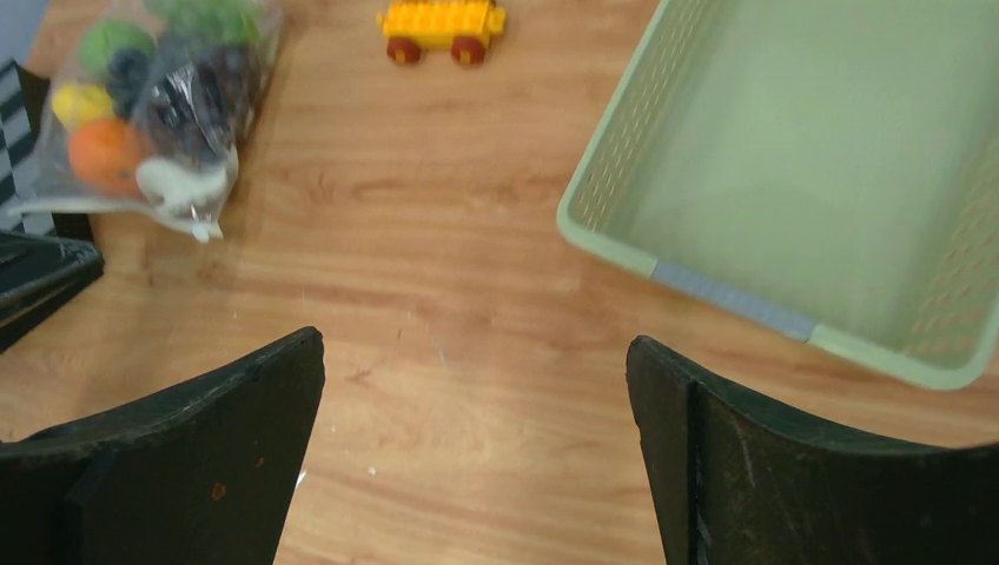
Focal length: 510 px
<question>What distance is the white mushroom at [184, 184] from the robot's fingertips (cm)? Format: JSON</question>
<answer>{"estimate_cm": 43.0}</answer>
